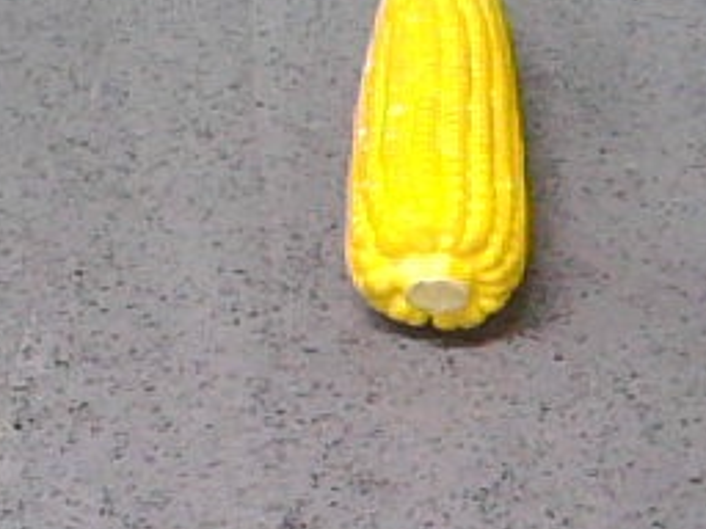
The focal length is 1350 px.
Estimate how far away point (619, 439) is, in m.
0.362
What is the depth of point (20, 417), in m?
0.373
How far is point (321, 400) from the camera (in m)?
0.375
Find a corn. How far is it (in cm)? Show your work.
Pixel: (434, 188)
Edge pixels: (354, 132), (519, 132)
Size in the image = 519 - 354 = 165 px
Real size ≈ 4.8 cm
Depth = focal length × real size / size in the image = 1350 × 4.8 / 165 = 39.3 cm
